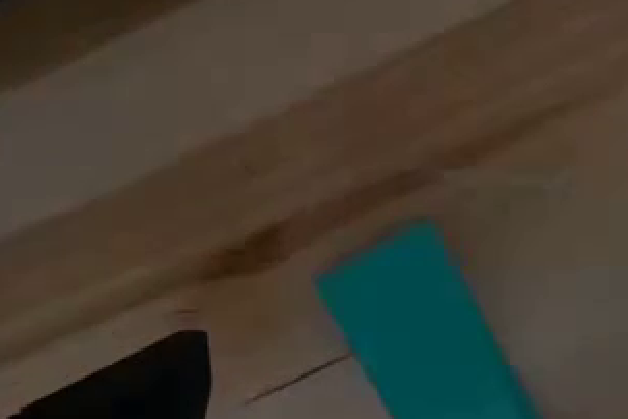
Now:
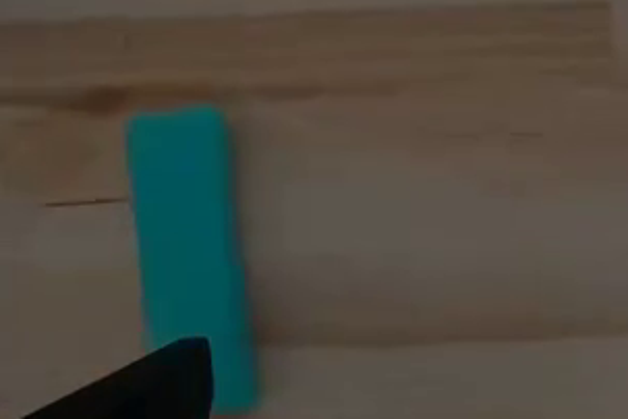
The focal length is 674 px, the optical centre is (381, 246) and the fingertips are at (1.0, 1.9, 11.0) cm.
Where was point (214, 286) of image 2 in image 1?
[499, 415]
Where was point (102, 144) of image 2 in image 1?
[288, 302]
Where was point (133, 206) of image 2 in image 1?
[360, 360]
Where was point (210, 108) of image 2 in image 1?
[423, 225]
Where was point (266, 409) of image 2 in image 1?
out of view
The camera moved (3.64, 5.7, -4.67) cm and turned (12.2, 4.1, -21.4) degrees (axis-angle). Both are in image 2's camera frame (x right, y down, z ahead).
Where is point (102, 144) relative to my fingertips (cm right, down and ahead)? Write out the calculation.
Match in image 1: (288, 302)
Lens distortion: small
Corrected for the turn = (288, 302) rotated by (-12.2, -4.1, 21.4) degrees = (193, 400)
Disparity in y = 400 - 144 = 256 px
Pixels from centre = 400 - 246 = 154 px
Depth = (focal length * move down - pixels from centre * move ahead) / disparity = (674 * 5.7 - 154 * (-4.67)) / 256 = (3841.8 - (-719.18)) / 256 = 4560.98 / 256 = 17.8 cm
Right of the camera = (x - centre x) * depth / focal length = (102 - 381) * 17.8 / 674 = -7.4 cm
Down from the camera = (y - centre y) * depth / focal length = (144 - 246) * 17.8 / 674 = -2.7 cm
From the fingertips = (right, down, depth) - fingertips = (-7.4, -2.7, 17.8) - (1.0, 1.9, 11.0) = (-8.4, -4.6, 6.8) cm
Between the fingers? no
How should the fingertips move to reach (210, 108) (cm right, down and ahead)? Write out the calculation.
Match in image 1: (423, 225)
Lens distortion: small
Corrected for the turn = (423, 225) rotated by (-12.2, -4.1, 21.4) degrees = (354, 375)
Disparity in y = 375 - 108 = 267 px
Pixels from centre = 375 - 246 = 129 px
Depth = (focal length * move down - pixels from centre * move ahead) / disparity = (674 * 5.7 - 129 * (-4.67)) / 267 = (3841.8 - (-602.43)) / 267 = 4444.23 / 267 = 16.6 cm
Right of the camera = (x - centre x) * depth / focal length = (210 - 381) * 16.6 / 674 = -4.2 cm
Down from the camera = (y - centre y) * depth / focal length = (108 - 246) * 16.6 / 674 = -3.4 cm
From the fingertips = (right, down, depth) - fingertips = (-4.2, -3.4, 16.6) - (1.0, 1.9, 11.0) = (-5.2, -5.3, 5.6) cm
Between the fingers? no
